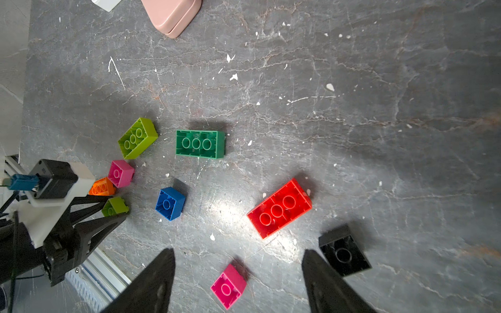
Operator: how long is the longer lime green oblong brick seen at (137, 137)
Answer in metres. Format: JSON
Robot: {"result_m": 0.072}
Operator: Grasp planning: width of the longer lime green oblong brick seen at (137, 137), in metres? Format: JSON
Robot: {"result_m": 0.041}
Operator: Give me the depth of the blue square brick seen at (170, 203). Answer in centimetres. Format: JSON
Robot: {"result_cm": 25.1}
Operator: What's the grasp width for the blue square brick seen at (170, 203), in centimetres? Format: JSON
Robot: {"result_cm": 4.1}
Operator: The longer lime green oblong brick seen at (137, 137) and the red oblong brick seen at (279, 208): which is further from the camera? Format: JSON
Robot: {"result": "longer lime green oblong brick"}
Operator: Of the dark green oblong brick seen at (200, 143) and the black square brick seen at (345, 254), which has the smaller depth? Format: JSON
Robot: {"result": "black square brick"}
